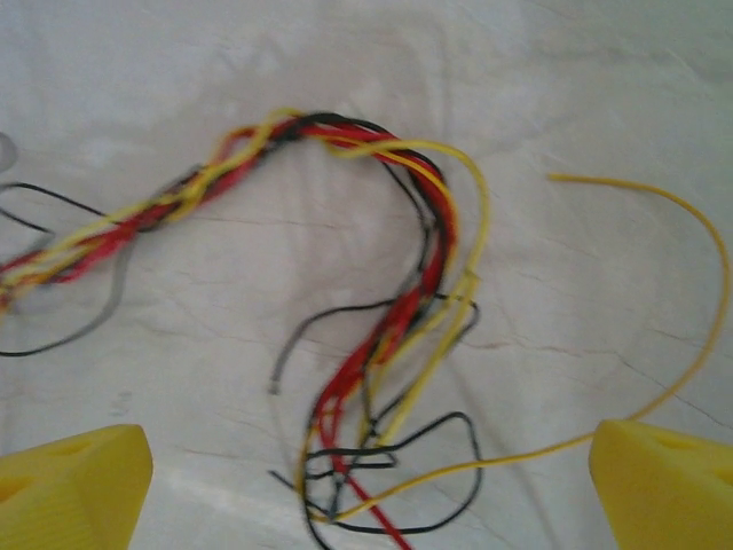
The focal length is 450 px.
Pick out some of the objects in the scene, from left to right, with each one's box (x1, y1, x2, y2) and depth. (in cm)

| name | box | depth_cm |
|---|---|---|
| red wire | [0, 118, 456, 550] | 17.7 |
| black wire | [0, 112, 482, 549] | 18.4 |
| yellow wire | [0, 243, 98, 300] | 19.4 |
| yellow wire | [2, 108, 301, 290] | 18.5 |
| yellow wire | [318, 138, 460, 267] | 17.1 |
| yellow wire | [332, 140, 490, 445] | 18.0 |
| yellow wire | [370, 294, 462, 401] | 17.8 |

